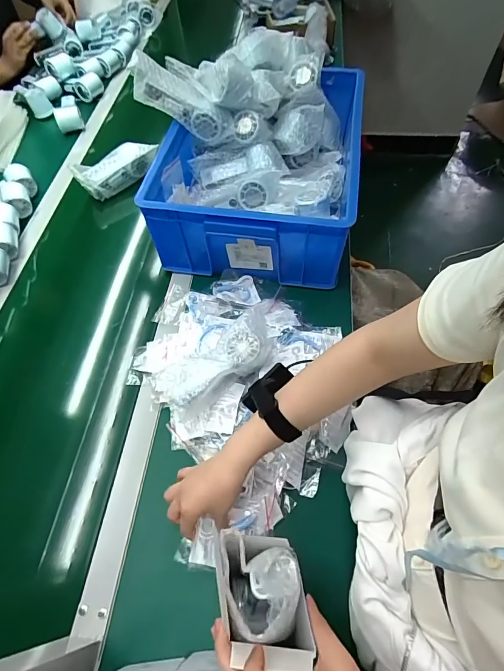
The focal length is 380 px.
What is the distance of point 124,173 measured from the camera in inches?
32.98

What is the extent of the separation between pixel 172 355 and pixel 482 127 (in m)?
2.225

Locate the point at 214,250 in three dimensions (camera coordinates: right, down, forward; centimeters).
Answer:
(-6.7, -15.1, 66.8)

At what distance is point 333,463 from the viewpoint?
0.522 meters

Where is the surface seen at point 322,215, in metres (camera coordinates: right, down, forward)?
(0.123, -0.210, 0.657)

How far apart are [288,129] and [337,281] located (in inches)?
11.57

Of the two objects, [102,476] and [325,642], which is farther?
[102,476]

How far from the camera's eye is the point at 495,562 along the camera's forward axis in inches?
8.16

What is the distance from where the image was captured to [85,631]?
0.442 m

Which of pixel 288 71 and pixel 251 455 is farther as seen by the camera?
pixel 288 71

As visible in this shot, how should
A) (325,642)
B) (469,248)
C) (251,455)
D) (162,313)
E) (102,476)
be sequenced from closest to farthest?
1. (325,642)
2. (251,455)
3. (102,476)
4. (162,313)
5. (469,248)

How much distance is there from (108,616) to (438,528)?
1.310 ft

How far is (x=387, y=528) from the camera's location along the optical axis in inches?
13.92

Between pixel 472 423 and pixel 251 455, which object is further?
pixel 251 455

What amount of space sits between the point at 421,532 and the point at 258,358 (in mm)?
294

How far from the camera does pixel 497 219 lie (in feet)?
5.709

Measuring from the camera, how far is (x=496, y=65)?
175.0 centimetres

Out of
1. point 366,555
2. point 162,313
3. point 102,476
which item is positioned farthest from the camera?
point 162,313

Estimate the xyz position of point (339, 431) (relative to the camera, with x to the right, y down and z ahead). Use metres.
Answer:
(0.124, 0.137, 0.536)

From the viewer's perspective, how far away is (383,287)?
3.732 feet

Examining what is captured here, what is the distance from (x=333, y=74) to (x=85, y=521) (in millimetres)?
894

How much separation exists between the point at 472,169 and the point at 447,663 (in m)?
2.152

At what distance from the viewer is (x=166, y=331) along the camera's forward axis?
2.097ft
